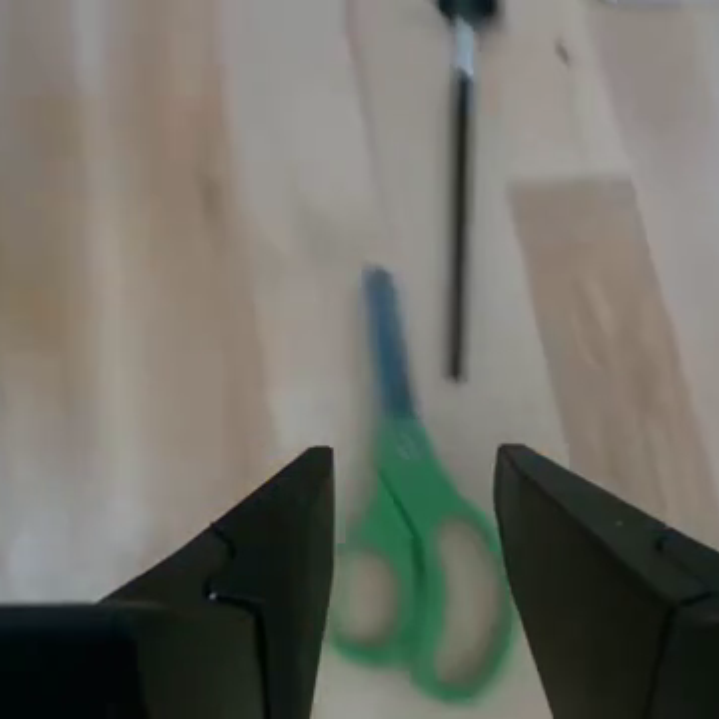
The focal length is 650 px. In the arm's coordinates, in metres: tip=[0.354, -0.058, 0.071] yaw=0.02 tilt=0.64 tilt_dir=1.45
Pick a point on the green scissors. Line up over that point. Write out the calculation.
Green scissors: at (410, 580)
Spot straight below the gripper: (374, 510)
Error right in the image ≈ 0.010 m
Error up in the image ≈ -0.019 m
Image right, in the arm's axes = (cos(yaw), sin(yaw)) = (cos(0.02), sin(0.02)) = (1.000, 0.020)
Image up, in the arm's axes = (-sin(yaw), cos(yaw)) = (-0.020, 1.000)
Move = error right × image right + error up × image up = 0.010 × (1.000, 0.020) + (-0.019) × (-0.020, 1.000) = (0.010, -0.019) m
Target = tip + move = (0.354, -0.058) + (0.010, -0.019) = (0.364, -0.077) m
Distance to move = √(0.010² + (-0.019)²) = 0.021 m
Lined up before moving (within 0.02 m)? 0.021 ≥ 0.02, so no
